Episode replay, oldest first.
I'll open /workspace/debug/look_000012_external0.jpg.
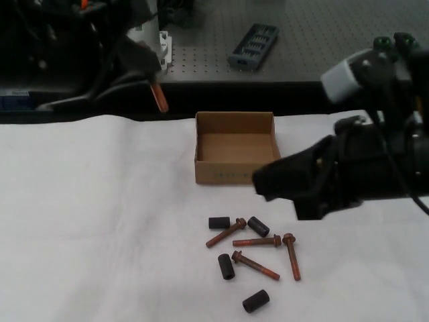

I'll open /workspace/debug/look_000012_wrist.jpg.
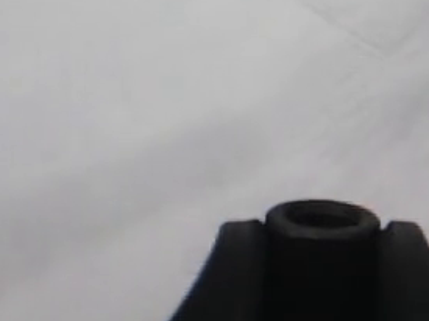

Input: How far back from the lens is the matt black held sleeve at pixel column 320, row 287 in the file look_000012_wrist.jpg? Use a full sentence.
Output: The camera's distance to the matt black held sleeve at pixel column 320, row 287 in the file look_000012_wrist.jpg comes out to 10.7 cm.
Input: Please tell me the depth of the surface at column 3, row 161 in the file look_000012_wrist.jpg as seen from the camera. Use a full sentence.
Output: Along the camera's viewing axis, the surface at column 3, row 161 in the file look_000012_wrist.jpg is 50.1 cm out.
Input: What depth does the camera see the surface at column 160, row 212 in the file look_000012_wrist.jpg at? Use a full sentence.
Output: The distance from the camera to the surface at column 160, row 212 in the file look_000012_wrist.jpg is 43.6 cm.
